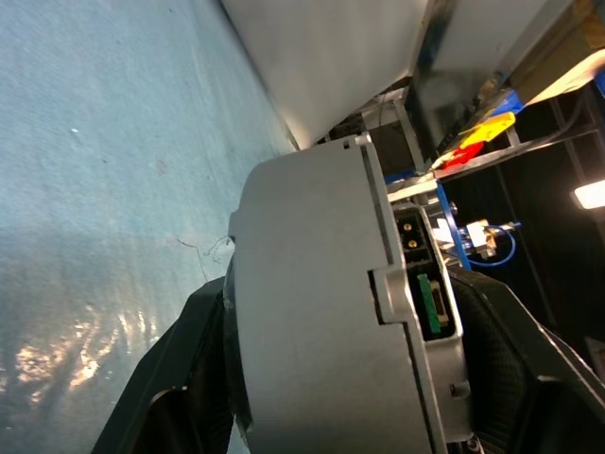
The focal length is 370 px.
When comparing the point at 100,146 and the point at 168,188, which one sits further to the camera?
the point at 168,188

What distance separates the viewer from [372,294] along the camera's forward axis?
0.212 ft

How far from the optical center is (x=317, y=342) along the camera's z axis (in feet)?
0.21

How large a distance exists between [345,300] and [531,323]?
3.5 cm

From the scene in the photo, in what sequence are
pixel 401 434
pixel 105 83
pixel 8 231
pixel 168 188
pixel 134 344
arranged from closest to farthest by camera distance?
1. pixel 401 434
2. pixel 8 231
3. pixel 134 344
4. pixel 105 83
5. pixel 168 188

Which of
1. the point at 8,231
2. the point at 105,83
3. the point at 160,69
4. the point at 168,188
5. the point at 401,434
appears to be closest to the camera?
the point at 401,434

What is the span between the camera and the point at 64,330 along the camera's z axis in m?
0.12

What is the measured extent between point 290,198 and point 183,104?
0.24 m

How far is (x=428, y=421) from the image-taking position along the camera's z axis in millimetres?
61

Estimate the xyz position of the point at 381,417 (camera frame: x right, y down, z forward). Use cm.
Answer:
(1.3, 3.0, 6.0)

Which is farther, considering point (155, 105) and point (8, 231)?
point (155, 105)

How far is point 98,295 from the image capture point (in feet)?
0.44

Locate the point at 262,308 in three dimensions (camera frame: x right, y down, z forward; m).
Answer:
(-0.007, 0.014, 0.067)

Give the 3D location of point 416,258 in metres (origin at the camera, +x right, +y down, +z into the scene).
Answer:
(0.023, 0.006, 0.077)

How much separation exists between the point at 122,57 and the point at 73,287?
14.6 cm

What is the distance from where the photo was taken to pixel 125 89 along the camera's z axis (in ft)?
0.66

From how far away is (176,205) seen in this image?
0.22m

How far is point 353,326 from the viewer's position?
0.06 m

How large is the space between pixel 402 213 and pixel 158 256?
141mm

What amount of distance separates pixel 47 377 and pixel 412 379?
0.10 metres

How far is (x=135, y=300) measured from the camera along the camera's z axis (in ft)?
0.51

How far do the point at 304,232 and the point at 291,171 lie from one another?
1.7 centimetres

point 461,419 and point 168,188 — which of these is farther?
point 168,188
